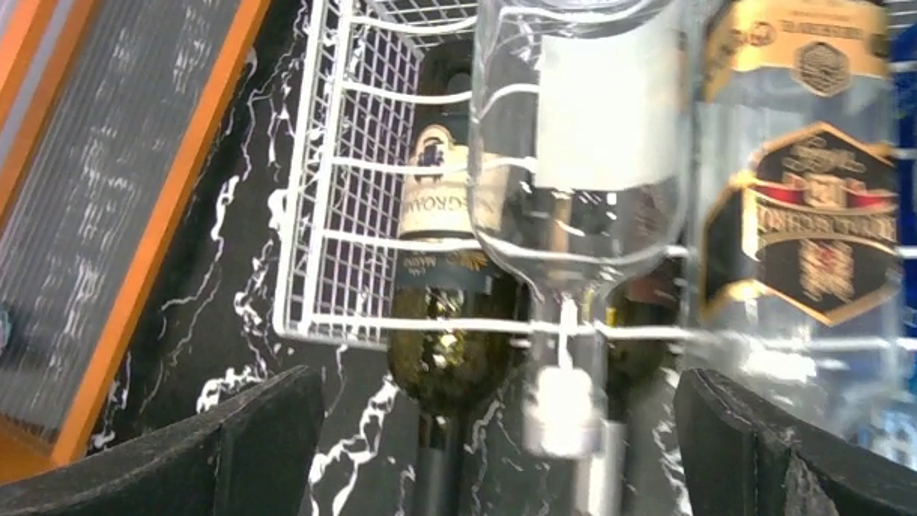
Prompt: Which of the labelled bottle near (797, 277) or the wine bottle near (447, 363) could the wrist camera touch with a shorter straight move?
A) the labelled bottle
B) the wine bottle
Response: A

Prompt: Which vertical edge of the frame is the closest one to the labelled bottle near (797, 277), left or right?
A) right
B) left
Response: A

Prompt: Name the side of the wine bottle near (447, 363) where the labelled bottle near (797, 277) is, right or left.
A) left
B) right
Response: B

